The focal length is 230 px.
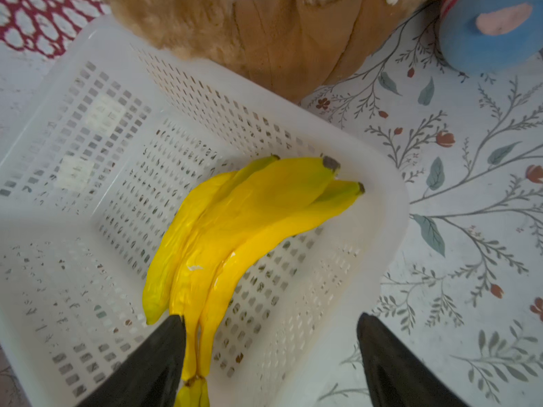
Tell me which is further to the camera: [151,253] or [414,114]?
[151,253]

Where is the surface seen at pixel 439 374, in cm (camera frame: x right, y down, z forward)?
(14.0, 13.3, 19.5)

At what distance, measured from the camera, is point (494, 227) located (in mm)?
202

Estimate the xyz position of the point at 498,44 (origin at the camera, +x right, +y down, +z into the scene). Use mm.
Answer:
(185, -121, 184)

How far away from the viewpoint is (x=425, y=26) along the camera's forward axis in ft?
0.812

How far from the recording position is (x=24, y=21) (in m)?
0.234

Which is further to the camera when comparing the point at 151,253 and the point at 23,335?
the point at 151,253

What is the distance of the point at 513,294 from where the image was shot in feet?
0.628

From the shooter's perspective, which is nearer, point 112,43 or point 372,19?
point 372,19

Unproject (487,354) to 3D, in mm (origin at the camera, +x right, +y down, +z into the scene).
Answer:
(176, 114, 189)

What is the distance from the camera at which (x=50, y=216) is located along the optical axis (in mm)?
277

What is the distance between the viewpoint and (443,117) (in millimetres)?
228

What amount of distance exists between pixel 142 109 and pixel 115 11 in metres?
0.156

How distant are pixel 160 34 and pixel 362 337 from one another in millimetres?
216

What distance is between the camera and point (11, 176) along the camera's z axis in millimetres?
248

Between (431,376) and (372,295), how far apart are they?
0.206ft

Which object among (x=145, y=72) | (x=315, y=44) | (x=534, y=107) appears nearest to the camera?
(x=315, y=44)

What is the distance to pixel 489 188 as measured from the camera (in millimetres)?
208

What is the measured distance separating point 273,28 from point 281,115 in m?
0.070

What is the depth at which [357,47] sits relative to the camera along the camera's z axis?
20.2 centimetres

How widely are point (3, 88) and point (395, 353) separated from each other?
18.15 inches

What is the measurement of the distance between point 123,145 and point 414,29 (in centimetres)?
37.9

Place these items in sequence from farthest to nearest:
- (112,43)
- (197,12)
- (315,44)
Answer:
(112,43), (315,44), (197,12)
